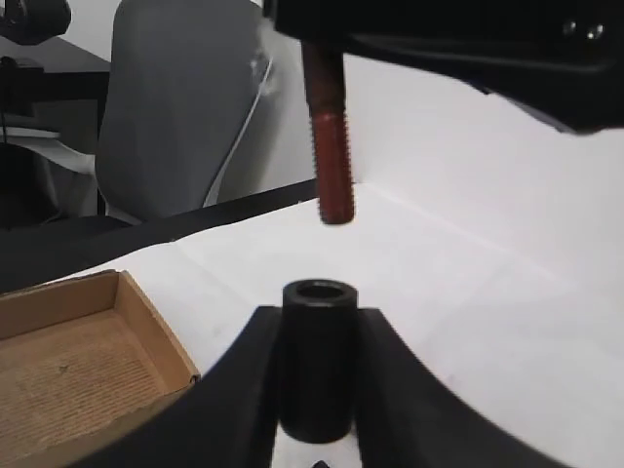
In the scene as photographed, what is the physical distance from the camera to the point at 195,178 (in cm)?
93.0

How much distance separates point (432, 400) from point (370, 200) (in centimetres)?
72.0

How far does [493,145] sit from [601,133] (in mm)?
133

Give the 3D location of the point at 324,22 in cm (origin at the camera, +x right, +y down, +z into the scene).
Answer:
(0.2, -3.9, 10.0)

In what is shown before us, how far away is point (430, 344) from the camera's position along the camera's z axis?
49.3cm

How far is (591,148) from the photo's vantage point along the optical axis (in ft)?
1.983

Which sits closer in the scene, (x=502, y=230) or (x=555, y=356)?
(x=555, y=356)

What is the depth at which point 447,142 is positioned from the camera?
734 mm

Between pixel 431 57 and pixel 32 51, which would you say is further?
pixel 32 51

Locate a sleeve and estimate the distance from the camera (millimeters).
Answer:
(320, 375), 104 millimeters

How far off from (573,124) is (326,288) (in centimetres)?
6.5

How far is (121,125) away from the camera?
108.2 centimetres

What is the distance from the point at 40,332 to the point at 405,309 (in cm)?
35.8

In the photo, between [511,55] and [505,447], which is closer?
[505,447]

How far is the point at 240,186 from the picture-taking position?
108.9 centimetres

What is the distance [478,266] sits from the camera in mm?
654

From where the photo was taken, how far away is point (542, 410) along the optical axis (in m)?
0.436

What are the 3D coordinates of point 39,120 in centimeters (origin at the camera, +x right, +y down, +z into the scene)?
(-63.6, -21.6, 113.1)
